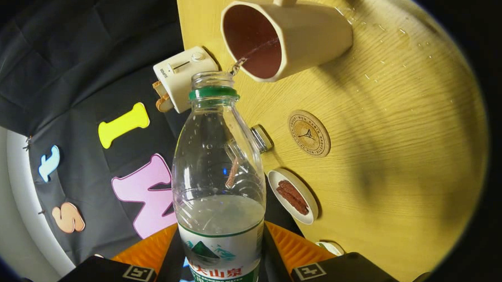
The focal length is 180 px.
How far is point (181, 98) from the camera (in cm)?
46.3
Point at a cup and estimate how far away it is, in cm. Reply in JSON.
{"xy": [285, 37], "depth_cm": 7.3}
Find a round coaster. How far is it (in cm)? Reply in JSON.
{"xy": [308, 133], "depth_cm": 27.6}
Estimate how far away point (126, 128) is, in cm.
77.4
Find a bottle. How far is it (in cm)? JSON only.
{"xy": [219, 188], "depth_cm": 10.0}
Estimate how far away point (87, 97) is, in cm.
85.0
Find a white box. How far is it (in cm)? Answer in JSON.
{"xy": [183, 76], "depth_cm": 41.4}
